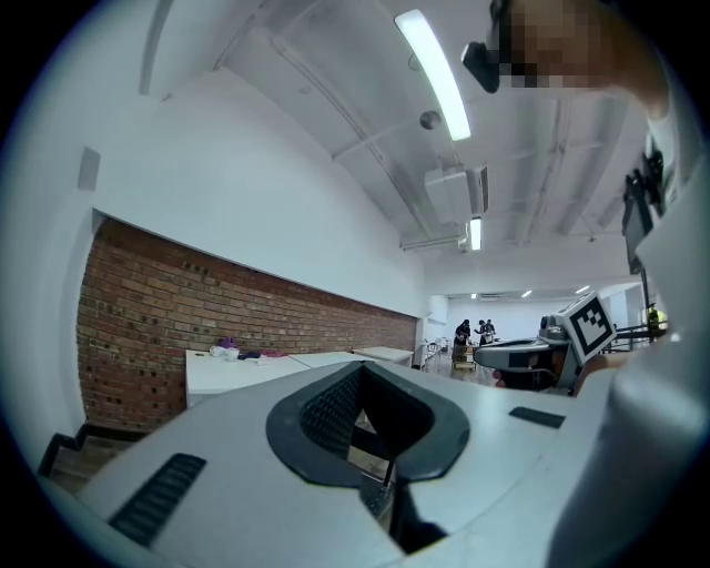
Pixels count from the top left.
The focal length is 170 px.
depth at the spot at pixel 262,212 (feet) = 3.8
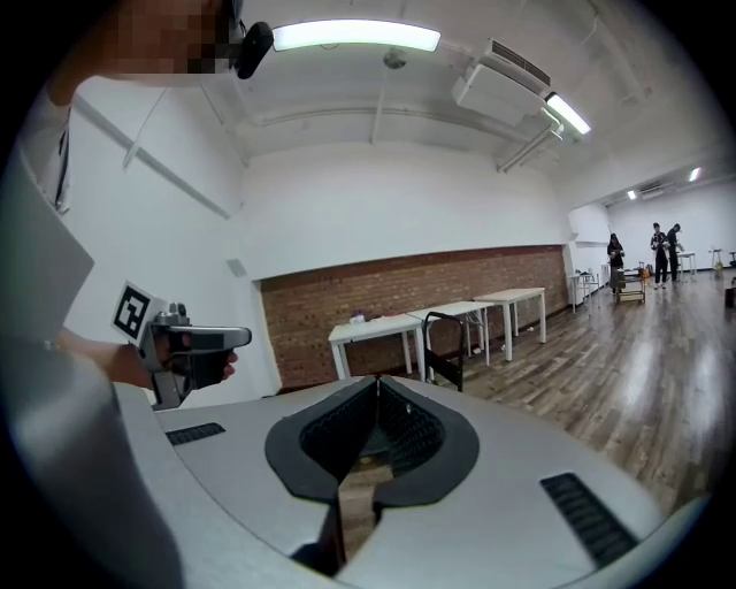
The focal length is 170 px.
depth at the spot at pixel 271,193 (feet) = 5.5
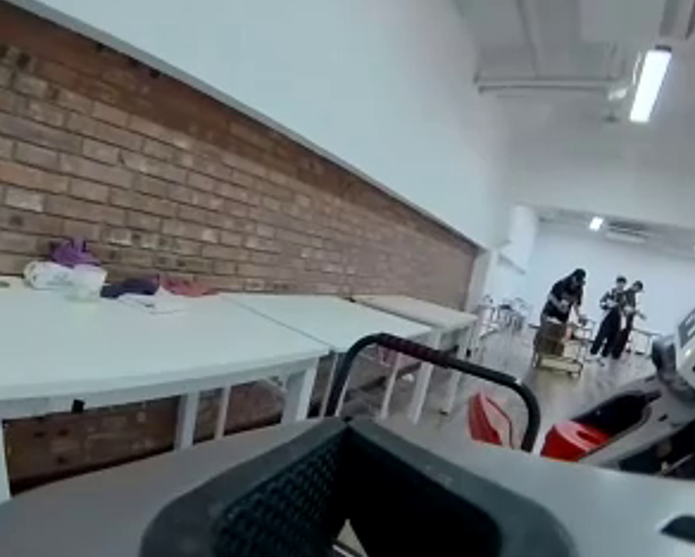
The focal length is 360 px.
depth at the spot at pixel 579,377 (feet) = 14.1
